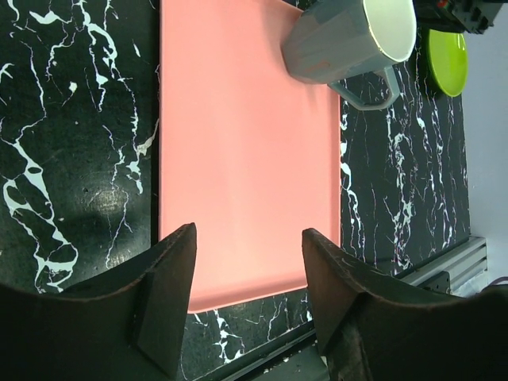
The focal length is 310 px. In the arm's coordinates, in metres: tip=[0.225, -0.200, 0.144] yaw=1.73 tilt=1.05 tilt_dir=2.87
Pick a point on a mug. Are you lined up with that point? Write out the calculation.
Mug: at (339, 40)
Where the gripper would land if it went straight down: (158, 221)
Error right in the image ≈ 0.127 m
Error up in the image ≈ 0.161 m
Image right, in the arm's axes = (cos(yaw), sin(yaw)) = (cos(1.73), sin(1.73)) = (-0.159, 0.987)
Image up, in the arm's axes = (-sin(yaw), cos(yaw)) = (-0.987, -0.159)
Move = error right * image right + error up * image up = 0.127 * (-0.159, 0.987) + 0.161 * (-0.987, -0.159) = (-0.179, 0.100) m
New position = tip + move = (0.225, -0.200) + (-0.179, 0.100) = (0.046, -0.100) m
Distance to move = sqrt((-0.179)^2 + 0.100^2) = 0.205 m
Lined up (within 0.02 m)? 0.205 >= 0.02, so no
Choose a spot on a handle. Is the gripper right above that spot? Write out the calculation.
Handle: at (386, 73)
Where the gripper would land if it went straight down: (158, 221)
Error right in the image ≈ 0.172 m
Error up in the image ≈ 0.136 m
Image right, in the arm's axes = (cos(yaw), sin(yaw)) = (cos(1.73), sin(1.73)) = (-0.159, 0.987)
Image up, in the arm's axes = (-sin(yaw), cos(yaw)) = (-0.987, -0.159)
Move = error right * image right + error up * image up = 0.172 * (-0.159, 0.987) + 0.136 * (-0.987, -0.159) = (-0.162, 0.148) m
New position = tip + move = (0.225, -0.200) + (-0.162, 0.148) = (0.063, -0.052) m
Distance to move = sqrt((-0.162)^2 + 0.148^2) = 0.219 m
Lined up (within 0.02 m)? 0.219 >= 0.02, so no
